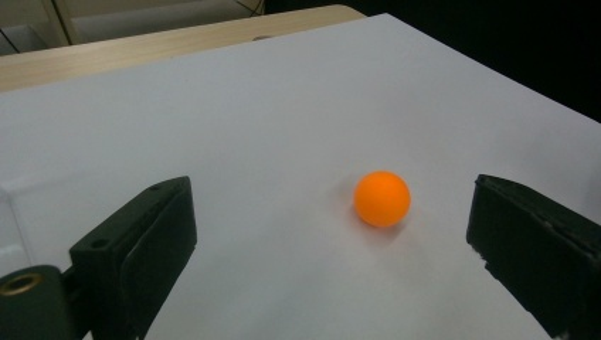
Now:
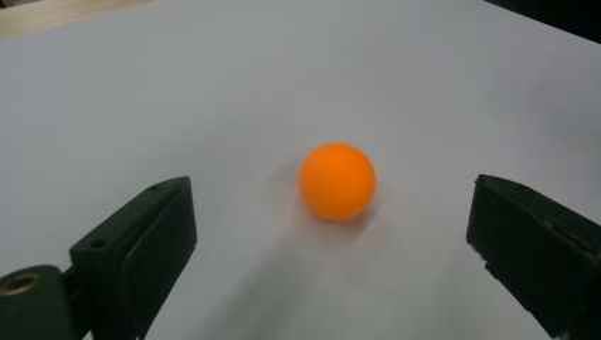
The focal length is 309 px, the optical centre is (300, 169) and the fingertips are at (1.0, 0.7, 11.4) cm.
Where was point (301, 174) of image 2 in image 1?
[356, 191]
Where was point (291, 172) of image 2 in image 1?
[342, 190]
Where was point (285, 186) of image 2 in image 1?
[339, 200]
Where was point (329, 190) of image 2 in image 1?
[378, 203]
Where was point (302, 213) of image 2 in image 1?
[352, 221]
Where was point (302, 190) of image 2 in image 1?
[356, 203]
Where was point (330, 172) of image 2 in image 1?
[380, 190]
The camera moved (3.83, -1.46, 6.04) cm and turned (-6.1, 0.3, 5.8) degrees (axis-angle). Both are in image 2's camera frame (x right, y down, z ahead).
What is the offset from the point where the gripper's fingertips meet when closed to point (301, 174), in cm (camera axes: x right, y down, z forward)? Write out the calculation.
Match in image 1: (356, 191)
Lens distortion: small
Without the rotation = (356, 191) rotated by (6.1, -0.3, -5.8) degrees = (355, 152)
Shift in x = 355 - 301 = 54 px
Pixels from centre = 355 - 300 = 55 px
Depth = (focal length * move right - pixels from centre * move ahead) / shift = (309 * 3.83 - 55 * 6.04) / 54 = (1183.47 - 332.2) / 54 = 851.27 / 54 = 15.8 cm
Right of the camera = (x - centre x) * depth / focal length = (301 - 300) * 15.8 / 309 = 0.1 cm
Down from the camera = (y - centre y) * depth / focal length = (174 - 169) * 15.8 / 309 = 0.3 cm
Offset = (right, down, depth) - fingertips = (0.1, 0.3, 15.8) - (1.0, 0.7, 11.4) = (-0.9, -0.4, 4.4) cm
If I closed now, would that point be between the fingertips? no
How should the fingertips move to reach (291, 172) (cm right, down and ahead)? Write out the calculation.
Match in image 1: (342, 190)
Lens distortion: small
Without the rotation = (342, 190) rotated by (6.1, -0.3, -5.8) degrees = (341, 153)
Shift in x = 341 - 291 = 50 px
Pixels from centre = 341 - 300 = 41 px
Depth = (focal length * move right - pixels from centre * move ahead) / shift = (309 * 3.83 - 41 * 6.04) / 50 = (1183.47 - 247.64) / 50 = 935.83 / 50 = 18.7 cm
Right of the camera = (x - centre x) * depth / focal length = (291 - 300) * 18.7 / 309 = -0.5 cm
Down from the camera = (y - centre y) * depth / focal length = (172 - 169) * 18.7 / 309 = 0.2 cm
Offset = (right, down, depth) - fingertips = (-0.5, 0.2, 18.7) - (1.0, 0.7, 11.4) = (-1.5, -0.5, 7.3) cm
If I closed now, would that point be between the fingertips? no
